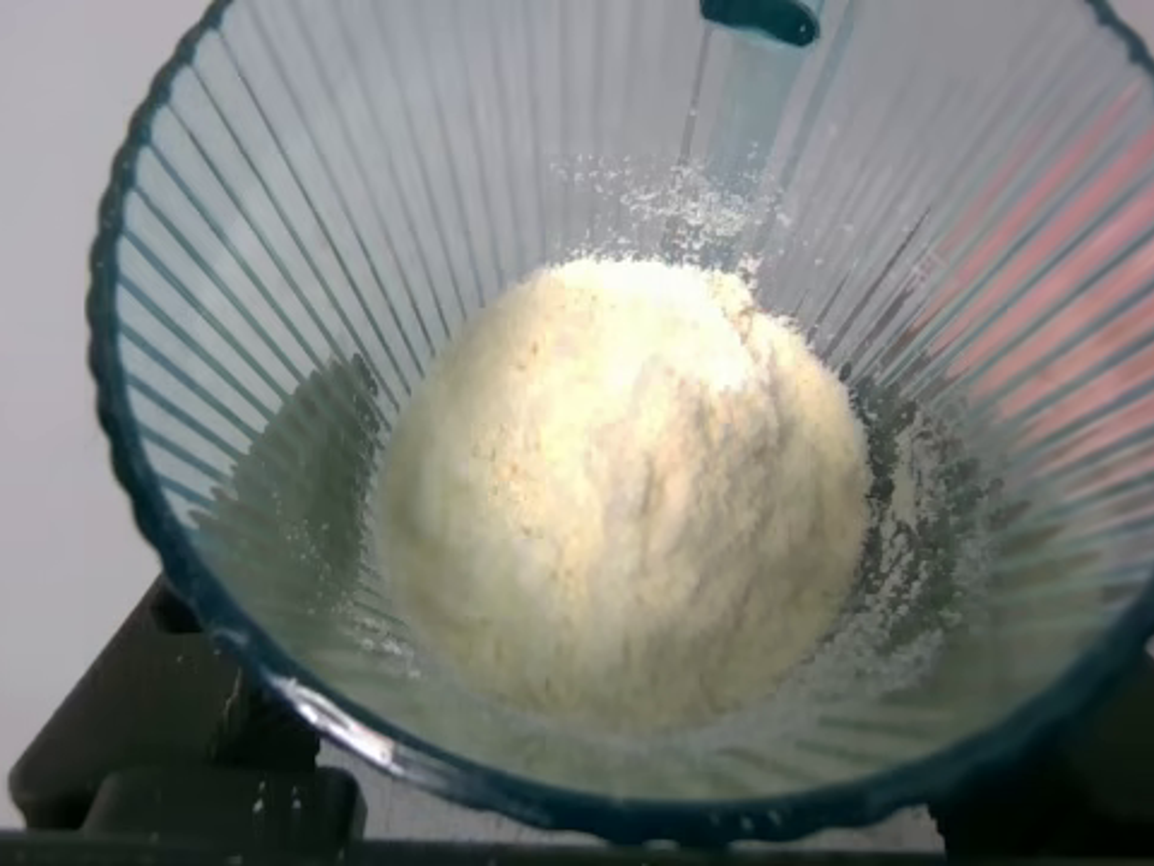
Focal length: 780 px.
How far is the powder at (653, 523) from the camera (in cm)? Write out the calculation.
Physical size ≈ 7.9 cm
Opposite edges: (448, 352), (808, 652)
Apparent size = √((808 − 448)² + (652 − 352)²) = 469 px
Distance = focal length × physical size / apparent size = 780 × 7.9 / 469 = 13.1 cm
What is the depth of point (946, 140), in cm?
11.3
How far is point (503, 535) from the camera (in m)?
0.127
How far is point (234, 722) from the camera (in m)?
0.078
